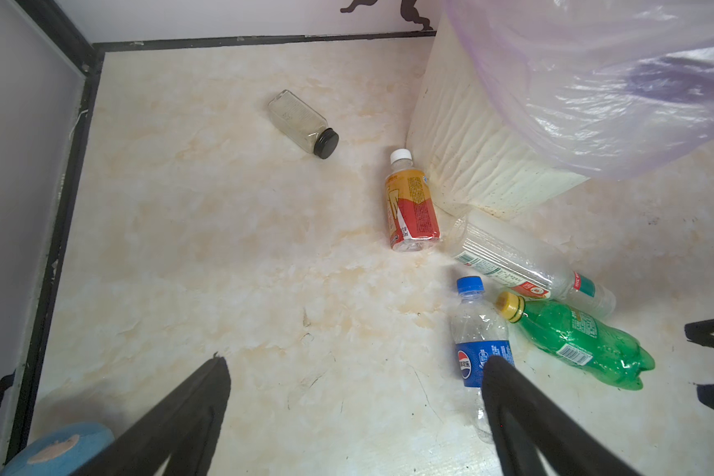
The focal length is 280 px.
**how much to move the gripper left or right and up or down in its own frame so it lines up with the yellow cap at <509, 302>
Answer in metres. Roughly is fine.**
The sideways and vertical offset from the gripper's axis to the yellow cap at <509, 302> is 0.18 m to the right and 0.14 m down.

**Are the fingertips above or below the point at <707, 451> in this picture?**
In the picture, the fingertips are above the point at <707, 451>.

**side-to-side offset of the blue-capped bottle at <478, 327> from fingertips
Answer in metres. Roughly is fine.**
The horizontal offset in the image from the tool tip to the blue-capped bottle at <478, 327> is 0.14 m to the right.

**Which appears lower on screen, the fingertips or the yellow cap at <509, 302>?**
The fingertips are lower in the shot.

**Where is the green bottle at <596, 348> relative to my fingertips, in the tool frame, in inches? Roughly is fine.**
The TCP reaches the green bottle at <596, 348> after a tool-frame translation of 10 in to the right, 6 in down and 6 in forward.

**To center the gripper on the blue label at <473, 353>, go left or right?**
The blue label at <473, 353> is positioned to the gripper's right.

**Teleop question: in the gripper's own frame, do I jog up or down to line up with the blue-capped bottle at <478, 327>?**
In the tool frame, the vertical direction toward the blue-capped bottle at <478, 327> is down.

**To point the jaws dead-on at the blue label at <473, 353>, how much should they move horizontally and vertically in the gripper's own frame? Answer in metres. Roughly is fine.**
The in-plane displacement from the gripper axis to the blue label at <473, 353> amounts to 0.13 m to the right and 0.16 m down.

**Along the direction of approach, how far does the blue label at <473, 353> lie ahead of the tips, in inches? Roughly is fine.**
In the pointing direction, the distance still to close between the jaws and the blue label at <473, 353> is 6 in.

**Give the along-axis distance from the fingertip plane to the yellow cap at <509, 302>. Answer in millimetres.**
Projected onto the approach axis, the distance from the fingertips to the yellow cap at <509, 302> comes to 185 mm.

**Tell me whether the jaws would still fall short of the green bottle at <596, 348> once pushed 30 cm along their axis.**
No.

